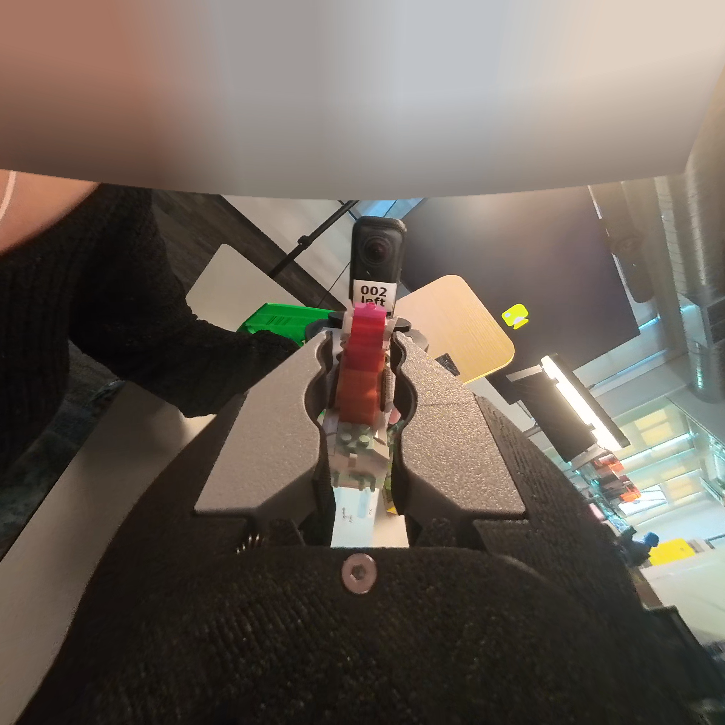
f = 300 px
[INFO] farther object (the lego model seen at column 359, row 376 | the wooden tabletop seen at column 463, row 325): wooden tabletop
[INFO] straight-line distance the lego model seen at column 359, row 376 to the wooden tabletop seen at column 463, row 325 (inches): 27.0
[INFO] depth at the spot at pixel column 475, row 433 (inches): 3.2
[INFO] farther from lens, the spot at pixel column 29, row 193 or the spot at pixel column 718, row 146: spot at pixel column 718, row 146
